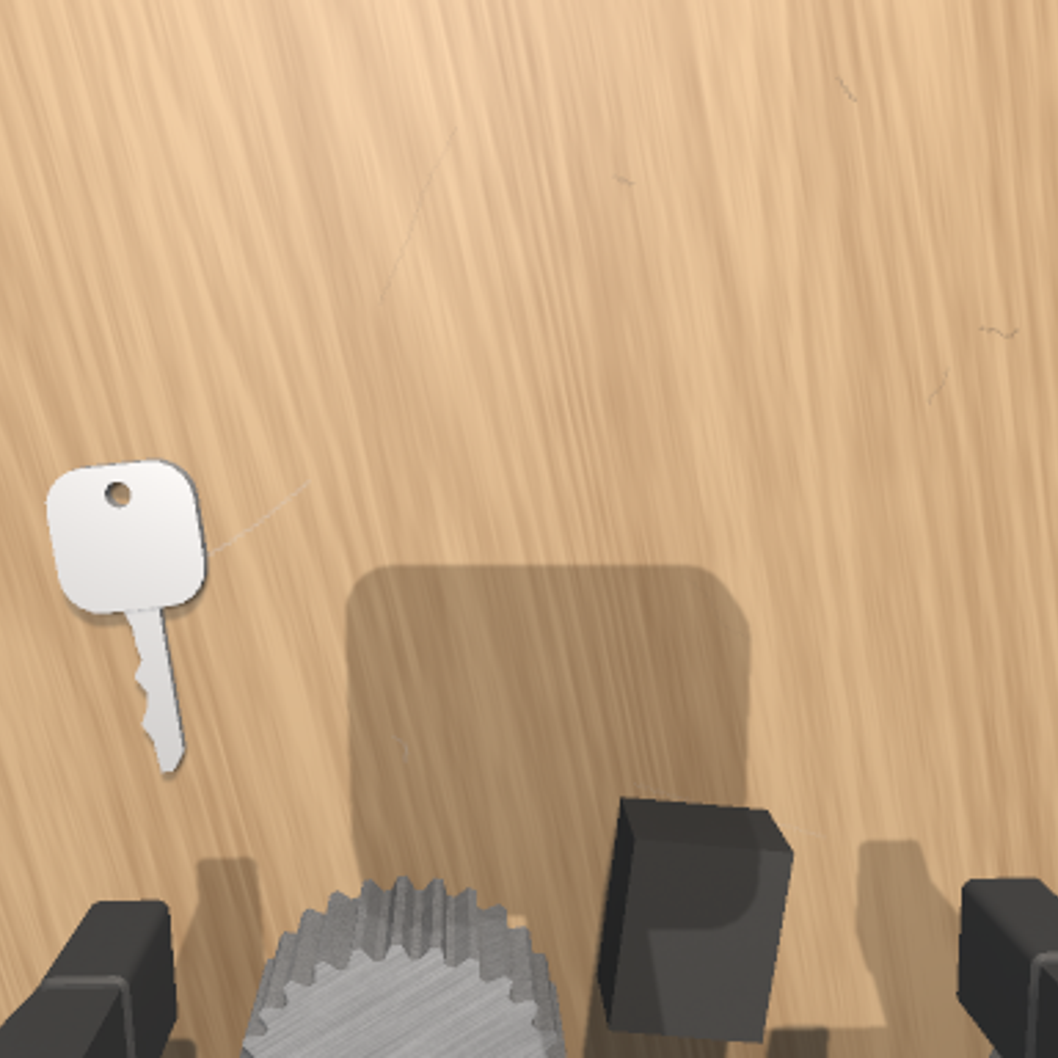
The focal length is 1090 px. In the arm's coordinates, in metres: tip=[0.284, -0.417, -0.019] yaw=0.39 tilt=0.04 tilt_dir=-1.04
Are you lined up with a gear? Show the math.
Gear: pixel (406, 982)
Going straight down, the gripper lands at: (535, 780)
Offset right in the image ≈ -0.021 m
Offset up in the image ≈ -0.023 m
Image right, in the arm's axes = (cos(yaw), sin(yaw)) = (cos(0.39), sin(0.39)) = (0.925, 0.380)
Image up, in the arm's axes = (-sin(yaw), cos(yaw)) = (-0.380, 0.925)
Move = offset right * image right + offset up * image up = -0.021 * (0.925, 0.380) + (-0.023) * (-0.380, 0.925) = (-0.011, -0.029) m
New position = tip + move = (0.284, -0.417) + (-0.011, -0.029) = (0.273, -0.446) m
Distance to move = sqrt((-0.011)^2 + (-0.029)^2) = 0.031 m
Lined up (within 0.02 m)? 0.031 >= 0.02, so no
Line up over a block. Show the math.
Block: pixel (692, 918)
Going straight down, the gripper lands at: (535, 780)
Offset right in the image ≈ 0.022 m
Offset up in the image ≈ -0.017 m
Image right, in the arm's axes = (cos(yaw), sin(yaw)) = (cos(0.39), sin(0.39)) = (0.925, 0.380)
Image up, in the arm's axes = (-sin(yaw), cos(yaw)) = (-0.380, 0.925)
Move = offset right * image right + offset up * image up = 0.022 * (0.925, 0.380) + (-0.017) * (-0.380, 0.925) = (0.027, -0.007) m
New position = tip + move = (0.284, -0.417) + (0.027, -0.007) = (0.311, -0.424) m
Distance to move = sqrt(0.027^2 + (-0.007)^2) = 0.028 m
Lined up before moving (within 0.02 m)? 0.028 >= 0.02, so no
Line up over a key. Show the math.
Key: pixel (133, 566)
Going straight down, the gripper lands at: (535, 780)
Offset right in the image ≈ -0.061 m
Offset up in the image ≈ 0.038 m
Image right, in the arm's axes = (cos(yaw), sin(yaw)) = (cos(0.39), sin(0.39)) = (0.925, 0.380)
Image up, in the arm's axes = (-sin(yaw), cos(yaw)) = (-0.380, 0.925)
Move = offset right * image right + offset up * image up = -0.061 * (0.925, 0.380) + 0.038 * (-0.380, 0.925) = (-0.071, 0.012) m
New position = tip + move = (0.284, -0.417) + (-0.071, 0.012) = (0.213, -0.405) m
Distance to move = sqrt((-0.071)^2 + 0.012^2) = 0.072 m
Lined up before moving (within 0.02 m)? 0.072 >= 0.02, so no
